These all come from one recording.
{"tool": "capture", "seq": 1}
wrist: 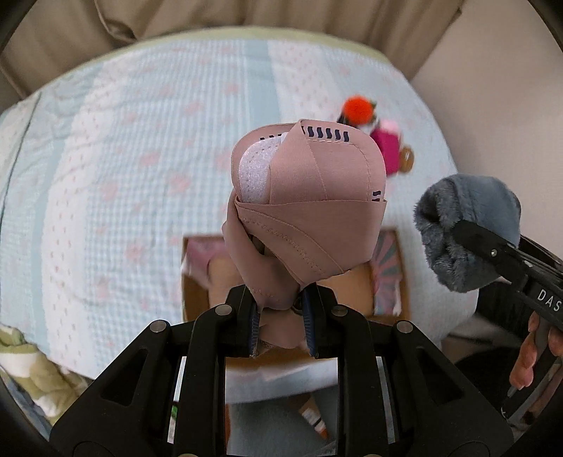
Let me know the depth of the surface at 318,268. 84 millimeters
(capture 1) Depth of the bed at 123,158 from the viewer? 377 millimeters
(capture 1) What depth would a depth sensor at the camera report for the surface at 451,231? 141 millimeters
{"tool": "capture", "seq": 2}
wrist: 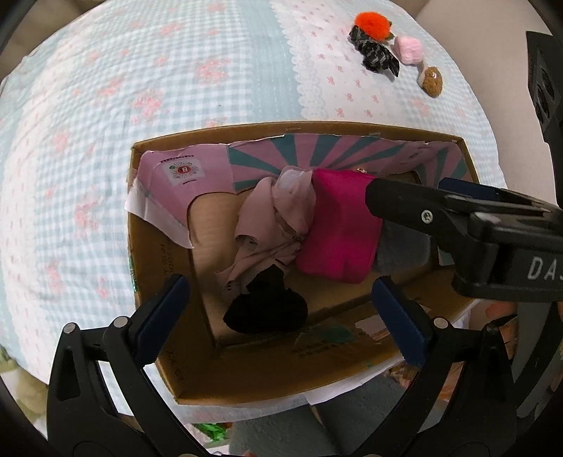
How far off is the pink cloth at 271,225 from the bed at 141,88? 271 millimeters
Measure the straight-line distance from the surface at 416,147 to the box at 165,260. 246 millimeters
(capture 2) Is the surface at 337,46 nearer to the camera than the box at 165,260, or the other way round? The box at 165,260
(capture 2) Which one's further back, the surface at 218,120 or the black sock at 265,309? The surface at 218,120
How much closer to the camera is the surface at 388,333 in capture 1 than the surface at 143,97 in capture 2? 151 millimeters
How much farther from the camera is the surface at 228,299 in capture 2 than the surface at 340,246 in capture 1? 117 millimeters
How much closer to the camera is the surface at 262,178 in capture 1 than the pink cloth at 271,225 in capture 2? 123 millimeters
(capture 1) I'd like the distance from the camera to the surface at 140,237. 346 millimeters
